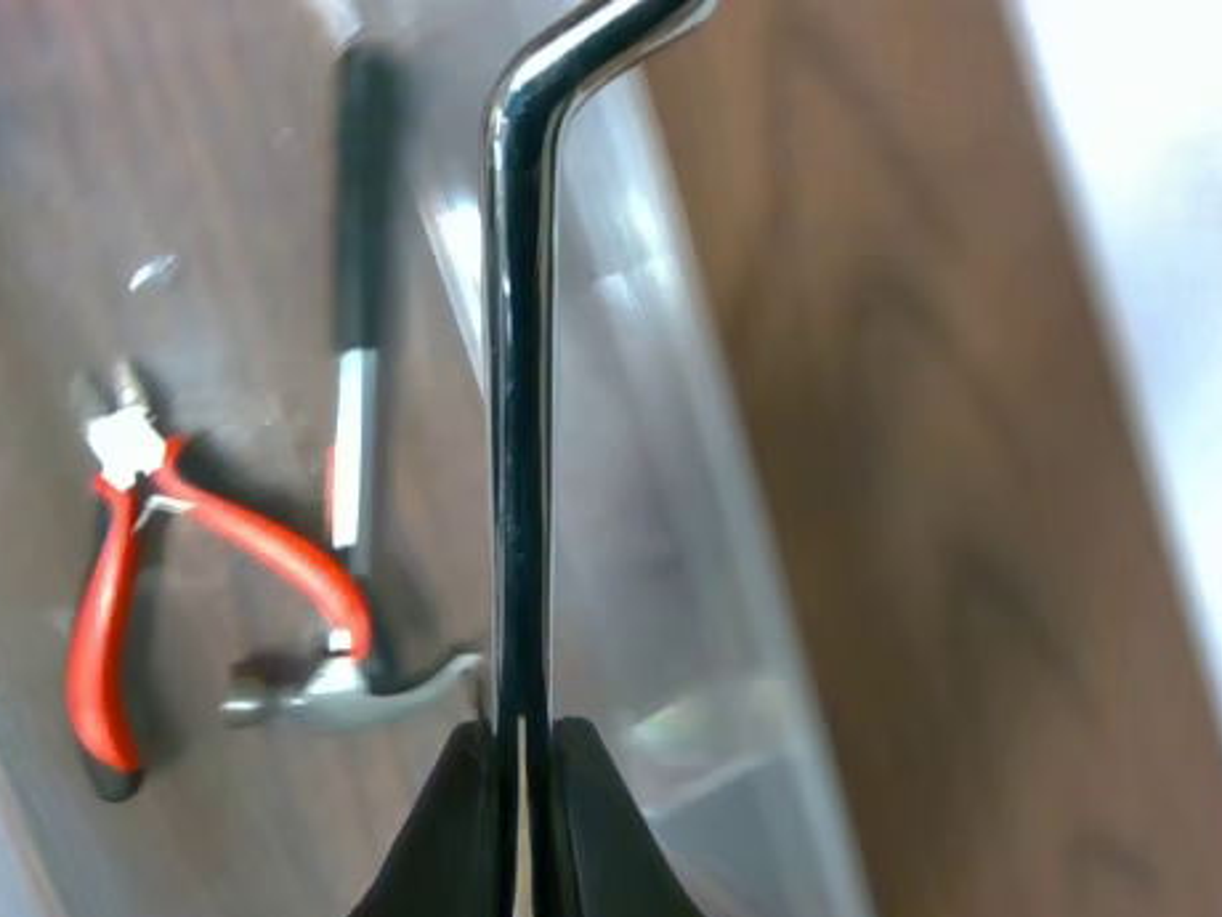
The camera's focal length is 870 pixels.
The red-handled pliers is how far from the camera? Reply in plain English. It's about 0.228 metres away.
